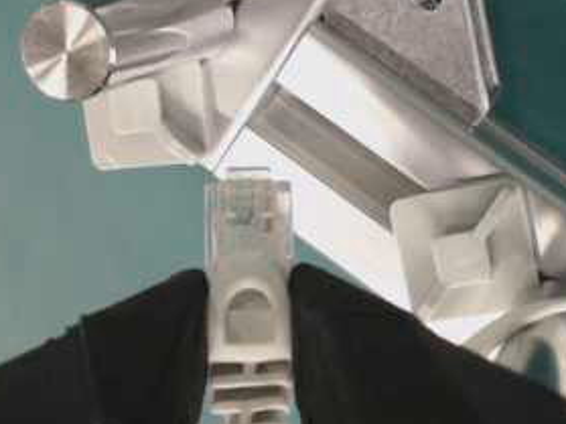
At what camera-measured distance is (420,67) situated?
19.6cm

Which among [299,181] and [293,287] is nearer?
[293,287]

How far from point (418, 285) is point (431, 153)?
0.065 feet

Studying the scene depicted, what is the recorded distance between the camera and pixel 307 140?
0.673 ft

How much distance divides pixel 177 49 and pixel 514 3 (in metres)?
0.067

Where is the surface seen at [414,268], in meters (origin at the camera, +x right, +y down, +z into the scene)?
(0.019, 0.008, 0.195)

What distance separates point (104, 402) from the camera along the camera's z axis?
3.89 inches

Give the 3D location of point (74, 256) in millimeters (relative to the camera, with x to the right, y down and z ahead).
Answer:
(-40, 9, 251)

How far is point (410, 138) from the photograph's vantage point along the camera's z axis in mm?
197

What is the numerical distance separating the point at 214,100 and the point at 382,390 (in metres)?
0.104

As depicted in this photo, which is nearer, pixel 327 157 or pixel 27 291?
pixel 327 157

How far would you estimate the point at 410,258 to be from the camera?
0.195 meters

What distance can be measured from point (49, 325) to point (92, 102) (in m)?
0.070

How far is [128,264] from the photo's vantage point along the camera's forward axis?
0.248m

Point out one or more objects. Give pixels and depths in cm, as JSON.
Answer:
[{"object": "pins", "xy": [471, 252], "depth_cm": 19.1}, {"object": "metal post", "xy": [124, 37], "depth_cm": 16.0}]

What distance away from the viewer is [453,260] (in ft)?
0.629

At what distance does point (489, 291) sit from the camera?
0.192 metres
